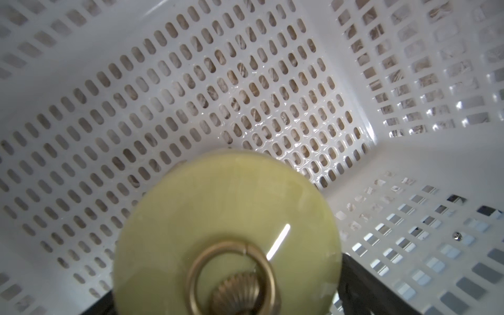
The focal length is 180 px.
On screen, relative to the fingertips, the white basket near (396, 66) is higher.
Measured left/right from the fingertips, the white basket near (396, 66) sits 10 cm right.
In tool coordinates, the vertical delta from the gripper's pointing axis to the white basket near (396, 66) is 9 cm up.
